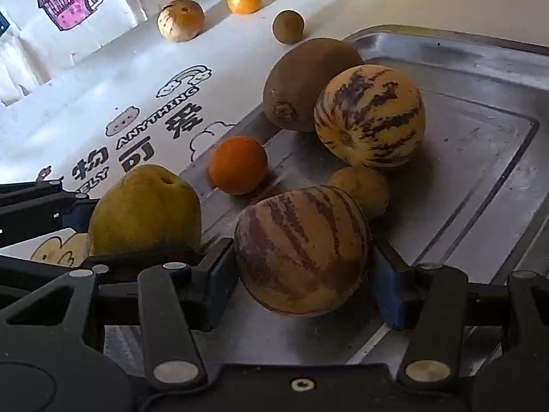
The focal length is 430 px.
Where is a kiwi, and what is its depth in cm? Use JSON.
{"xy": [305, 69], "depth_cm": 22.9}
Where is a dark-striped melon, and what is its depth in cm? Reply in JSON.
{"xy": [299, 242], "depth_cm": 12.3}
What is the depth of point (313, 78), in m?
0.225
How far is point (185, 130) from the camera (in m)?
0.317
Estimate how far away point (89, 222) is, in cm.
21.5
